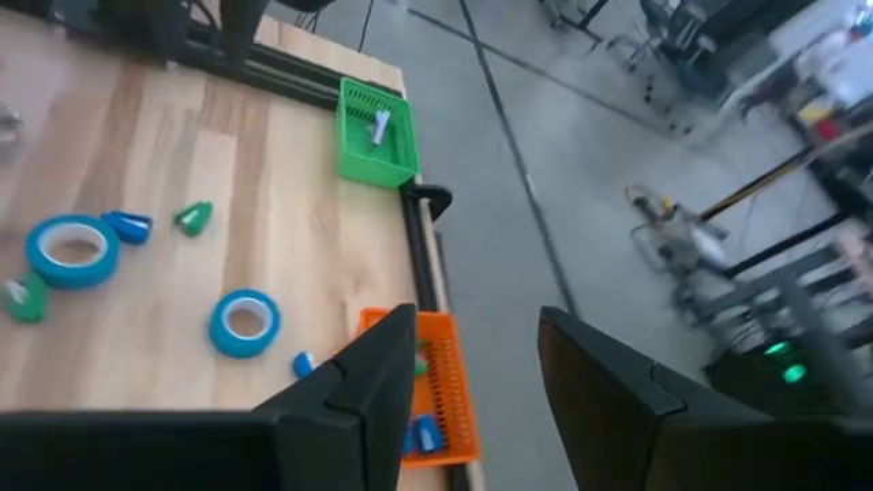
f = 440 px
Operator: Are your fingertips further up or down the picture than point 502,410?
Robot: Up
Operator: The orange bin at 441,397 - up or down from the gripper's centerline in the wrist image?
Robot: Down
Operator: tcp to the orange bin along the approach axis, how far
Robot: About 30.0cm
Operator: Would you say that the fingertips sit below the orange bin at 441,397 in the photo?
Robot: No
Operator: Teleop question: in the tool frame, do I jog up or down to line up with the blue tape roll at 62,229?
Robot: Down
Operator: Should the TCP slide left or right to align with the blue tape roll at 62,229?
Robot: Left
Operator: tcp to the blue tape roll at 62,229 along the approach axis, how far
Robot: About 25.8cm
